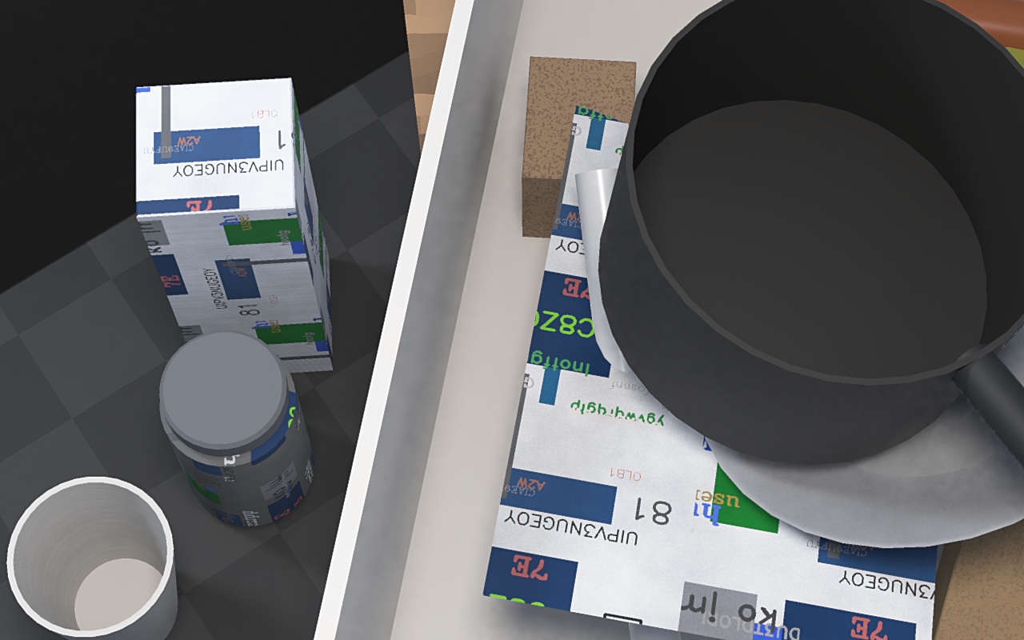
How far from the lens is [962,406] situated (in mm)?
1062

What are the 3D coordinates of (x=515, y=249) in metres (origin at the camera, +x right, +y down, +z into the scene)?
(0.002, -0.040, 1.251)

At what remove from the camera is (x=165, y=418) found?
3.614 ft

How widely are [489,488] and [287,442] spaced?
13.5cm

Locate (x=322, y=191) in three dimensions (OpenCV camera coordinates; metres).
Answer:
(-0.109, -0.073, 1.269)

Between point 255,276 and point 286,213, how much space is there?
7.5 centimetres

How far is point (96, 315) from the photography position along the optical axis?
124.2 centimetres

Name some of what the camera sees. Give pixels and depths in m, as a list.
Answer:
- jar (237, 427): 1.080 m
- box (235, 215): 1.034 m

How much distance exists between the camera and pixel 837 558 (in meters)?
1.058

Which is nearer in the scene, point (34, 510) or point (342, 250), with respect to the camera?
point (34, 510)

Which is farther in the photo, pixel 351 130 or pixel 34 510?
pixel 351 130

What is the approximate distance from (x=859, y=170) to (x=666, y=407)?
0.162 metres

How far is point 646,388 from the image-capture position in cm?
110.2

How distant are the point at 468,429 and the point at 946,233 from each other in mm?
284

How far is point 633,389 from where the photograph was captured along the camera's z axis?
43.35 inches

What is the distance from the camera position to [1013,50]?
119.4 cm

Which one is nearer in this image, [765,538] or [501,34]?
[765,538]

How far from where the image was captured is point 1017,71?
3.294 feet
